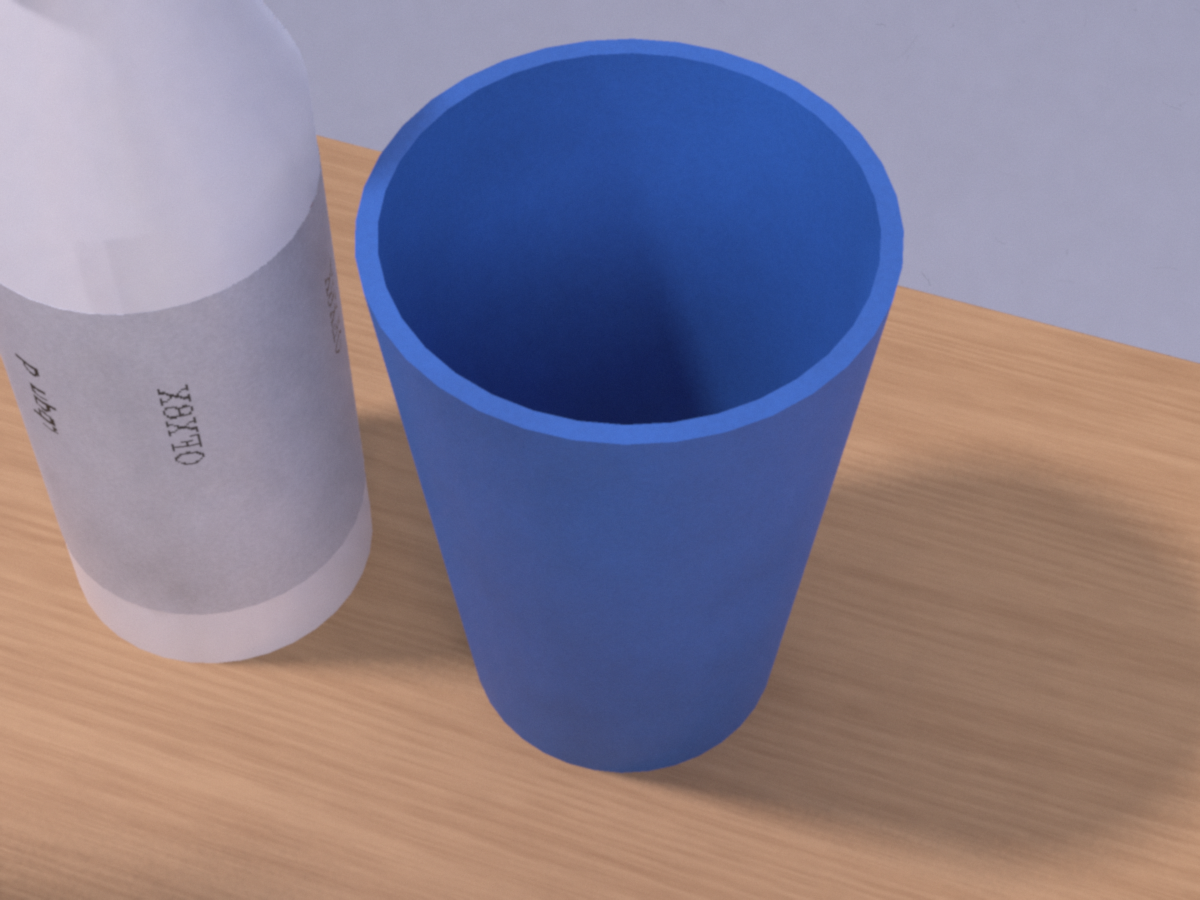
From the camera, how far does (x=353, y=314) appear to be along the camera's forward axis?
1.363ft

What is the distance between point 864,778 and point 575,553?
0.086m

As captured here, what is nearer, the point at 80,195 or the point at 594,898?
the point at 80,195

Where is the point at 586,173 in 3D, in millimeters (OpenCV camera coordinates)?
(-2, -41, 326)

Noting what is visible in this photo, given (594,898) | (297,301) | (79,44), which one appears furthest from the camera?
(594,898)

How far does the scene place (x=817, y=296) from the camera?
1.048ft

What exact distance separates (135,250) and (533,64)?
0.204ft

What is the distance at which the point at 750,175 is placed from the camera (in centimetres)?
31.9

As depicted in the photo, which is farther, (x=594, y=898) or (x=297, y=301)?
(x=594, y=898)

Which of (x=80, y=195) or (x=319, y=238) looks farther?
(x=319, y=238)

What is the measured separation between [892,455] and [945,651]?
0.136 feet

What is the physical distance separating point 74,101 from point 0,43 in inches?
0.45

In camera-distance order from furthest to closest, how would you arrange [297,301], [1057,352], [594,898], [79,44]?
[1057,352] → [594,898] → [297,301] → [79,44]

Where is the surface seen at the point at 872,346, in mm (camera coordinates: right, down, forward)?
(35, -13, 283)

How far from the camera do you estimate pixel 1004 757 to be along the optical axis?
358 millimetres

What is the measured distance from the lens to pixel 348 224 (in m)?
0.429

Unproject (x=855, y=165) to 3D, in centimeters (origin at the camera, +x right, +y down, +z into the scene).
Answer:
(3.5, -3.8, 29.8)

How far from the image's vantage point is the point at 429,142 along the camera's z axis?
30.4 centimetres

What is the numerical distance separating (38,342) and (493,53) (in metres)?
1.125

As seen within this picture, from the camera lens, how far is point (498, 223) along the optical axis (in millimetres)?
325

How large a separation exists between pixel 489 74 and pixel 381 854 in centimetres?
12.4

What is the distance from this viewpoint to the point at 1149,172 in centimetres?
134.3

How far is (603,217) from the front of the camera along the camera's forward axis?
1.090ft
